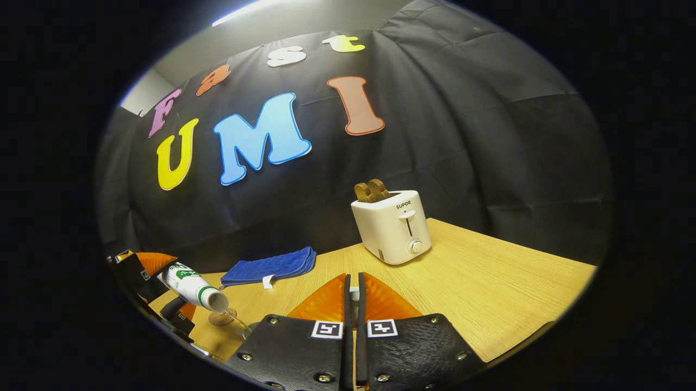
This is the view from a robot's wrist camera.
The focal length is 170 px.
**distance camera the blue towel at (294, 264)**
approximately 44.9 cm

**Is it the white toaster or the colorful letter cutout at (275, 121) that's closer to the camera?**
the white toaster

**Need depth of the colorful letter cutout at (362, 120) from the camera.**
approximately 57.9 cm

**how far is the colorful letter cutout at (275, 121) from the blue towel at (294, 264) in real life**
approximately 54.3 cm

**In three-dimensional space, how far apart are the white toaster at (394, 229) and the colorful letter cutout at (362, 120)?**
approximately 48.3 cm

